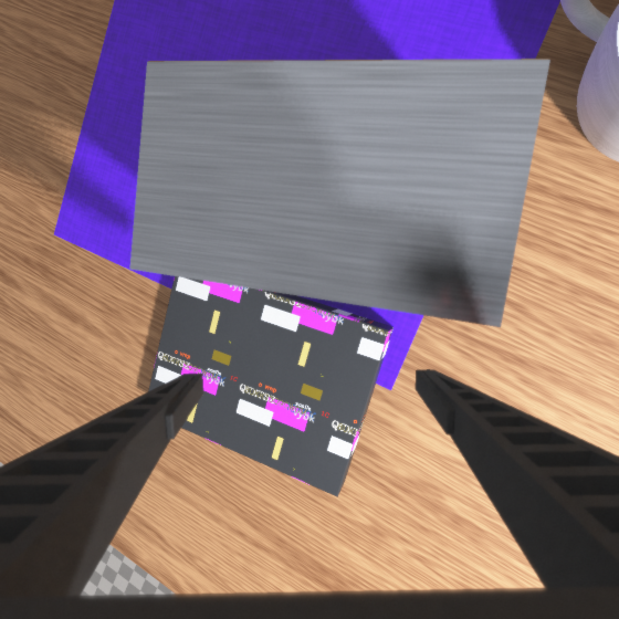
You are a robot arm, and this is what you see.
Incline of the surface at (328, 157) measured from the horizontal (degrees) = 0
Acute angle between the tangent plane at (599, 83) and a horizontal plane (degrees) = 88
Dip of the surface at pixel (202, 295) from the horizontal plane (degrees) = 0
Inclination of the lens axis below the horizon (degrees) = 73
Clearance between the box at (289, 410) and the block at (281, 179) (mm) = 7
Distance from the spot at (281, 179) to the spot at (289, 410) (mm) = 161
